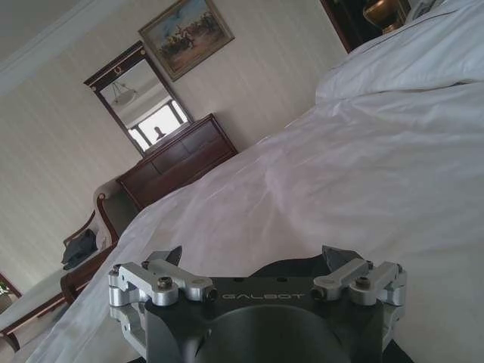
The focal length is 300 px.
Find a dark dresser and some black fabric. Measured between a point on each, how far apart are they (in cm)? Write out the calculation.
Dark dresser: pixel (200, 147), depth ≈ 288.3 cm
Black fabric: pixel (81, 247), depth ≈ 296.3 cm
Gap across the image ≈ 157.5 cm
Depth gap = 296.3 - 288.3 = 8.0 cm
Distance = sqrt(gap across the image^2 + depth gap^2) = sqrt(157.5^2 + 8.0^2) = 157.7 cm
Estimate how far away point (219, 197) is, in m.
0.840
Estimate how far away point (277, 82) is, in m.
3.225
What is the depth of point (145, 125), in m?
3.236
